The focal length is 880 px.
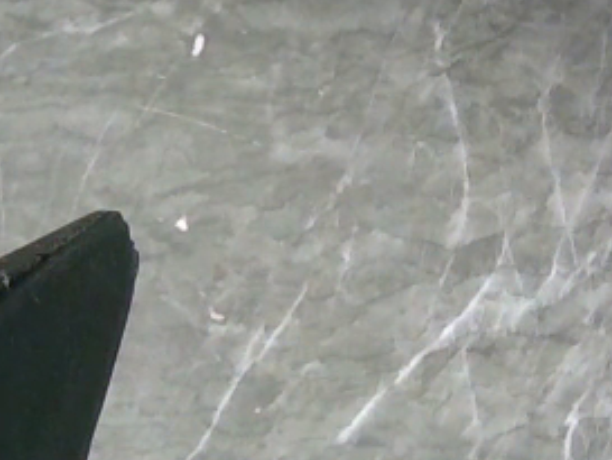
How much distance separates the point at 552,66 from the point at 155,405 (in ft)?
0.636

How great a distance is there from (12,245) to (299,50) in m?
0.128

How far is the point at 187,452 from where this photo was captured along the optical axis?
34.1 centimetres

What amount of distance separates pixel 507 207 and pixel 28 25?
7.65 inches

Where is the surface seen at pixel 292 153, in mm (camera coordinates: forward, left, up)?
(334, 5, 29)

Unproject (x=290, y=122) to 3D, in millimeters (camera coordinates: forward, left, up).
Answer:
(334, 6, 41)

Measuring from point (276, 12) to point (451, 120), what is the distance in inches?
3.08

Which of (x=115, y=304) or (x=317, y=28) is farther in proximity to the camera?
(x=317, y=28)

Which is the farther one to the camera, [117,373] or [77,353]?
[117,373]

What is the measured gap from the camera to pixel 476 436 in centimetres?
33.0

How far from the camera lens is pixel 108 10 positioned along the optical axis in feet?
1.116

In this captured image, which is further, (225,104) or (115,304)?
(225,104)

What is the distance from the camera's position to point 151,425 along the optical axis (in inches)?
13.47

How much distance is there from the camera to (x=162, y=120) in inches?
13.35

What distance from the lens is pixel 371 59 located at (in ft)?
1.084

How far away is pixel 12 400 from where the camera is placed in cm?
11.1

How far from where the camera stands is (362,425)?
334mm

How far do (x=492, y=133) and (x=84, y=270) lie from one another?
0.733 feet

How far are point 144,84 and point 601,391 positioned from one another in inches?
8.12

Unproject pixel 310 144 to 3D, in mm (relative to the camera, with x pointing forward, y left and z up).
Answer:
(333, -2, 32)

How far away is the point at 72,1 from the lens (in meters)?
0.342
